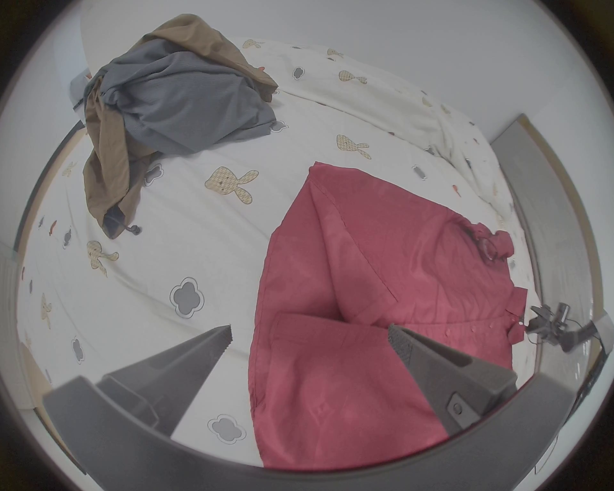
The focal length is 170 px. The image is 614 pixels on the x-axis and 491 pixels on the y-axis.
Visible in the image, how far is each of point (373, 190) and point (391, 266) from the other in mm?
127

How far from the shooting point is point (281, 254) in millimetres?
186

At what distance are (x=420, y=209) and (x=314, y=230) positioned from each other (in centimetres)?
20.9

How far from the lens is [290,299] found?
174 mm

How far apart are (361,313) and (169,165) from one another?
37.3 cm

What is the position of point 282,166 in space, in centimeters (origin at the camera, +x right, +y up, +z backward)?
(-4.0, 12.8, -25.5)

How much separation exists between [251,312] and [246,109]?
32.4 cm

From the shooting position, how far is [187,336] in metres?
0.151

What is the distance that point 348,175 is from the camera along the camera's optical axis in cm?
25.4

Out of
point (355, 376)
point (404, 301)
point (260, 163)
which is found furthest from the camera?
point (260, 163)

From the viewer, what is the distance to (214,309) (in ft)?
0.556

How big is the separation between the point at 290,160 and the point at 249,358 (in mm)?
289

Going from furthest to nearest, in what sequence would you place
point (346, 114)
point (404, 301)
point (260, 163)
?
1. point (346, 114)
2. point (260, 163)
3. point (404, 301)

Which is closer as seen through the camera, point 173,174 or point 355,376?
point 355,376

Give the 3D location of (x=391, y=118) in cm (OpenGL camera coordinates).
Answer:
(23.2, 34.8, -35.7)

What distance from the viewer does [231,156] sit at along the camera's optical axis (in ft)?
0.808

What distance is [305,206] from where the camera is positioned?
21.7cm

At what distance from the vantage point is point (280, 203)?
0.230m

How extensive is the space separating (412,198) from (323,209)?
17.9 centimetres

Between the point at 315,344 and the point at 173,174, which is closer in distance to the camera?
the point at 315,344

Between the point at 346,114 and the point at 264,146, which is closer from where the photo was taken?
the point at 264,146

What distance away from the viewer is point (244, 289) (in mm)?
184

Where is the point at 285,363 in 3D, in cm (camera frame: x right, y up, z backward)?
(-2.2, -11.7, -14.3)
